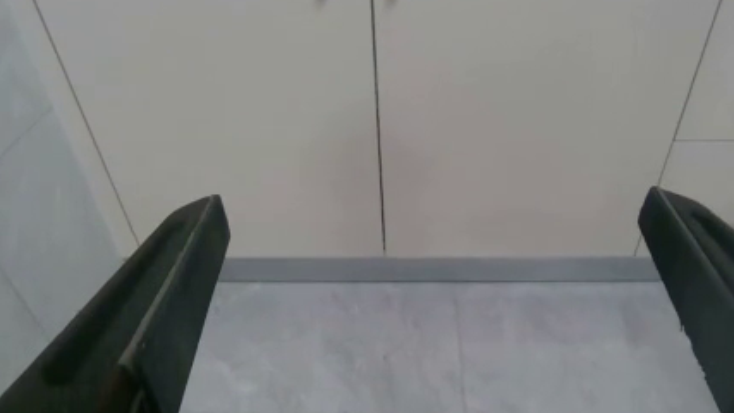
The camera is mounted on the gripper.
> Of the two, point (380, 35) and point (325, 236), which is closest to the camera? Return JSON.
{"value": "point (380, 35)"}
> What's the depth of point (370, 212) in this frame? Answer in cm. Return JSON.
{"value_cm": 86.9}
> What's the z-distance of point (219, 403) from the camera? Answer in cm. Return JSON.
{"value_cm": 83.6}
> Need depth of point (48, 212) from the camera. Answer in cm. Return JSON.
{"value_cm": 75.0}
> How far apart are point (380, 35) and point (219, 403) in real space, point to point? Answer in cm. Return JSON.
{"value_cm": 58.0}
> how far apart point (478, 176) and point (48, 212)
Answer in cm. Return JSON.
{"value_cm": 59.1}
